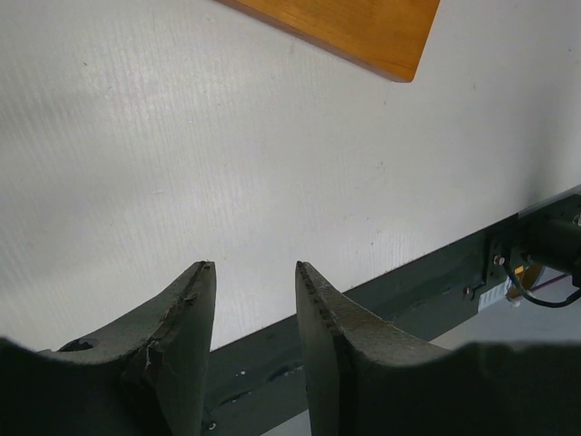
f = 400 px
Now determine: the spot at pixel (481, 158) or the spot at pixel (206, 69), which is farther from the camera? spot at pixel (481, 158)
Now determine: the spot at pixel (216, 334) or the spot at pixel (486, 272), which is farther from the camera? spot at pixel (486, 272)
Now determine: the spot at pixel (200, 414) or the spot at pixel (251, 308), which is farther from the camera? spot at pixel (251, 308)
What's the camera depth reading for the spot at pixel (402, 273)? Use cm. 43.5
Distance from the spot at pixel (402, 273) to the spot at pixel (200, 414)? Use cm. 35.4
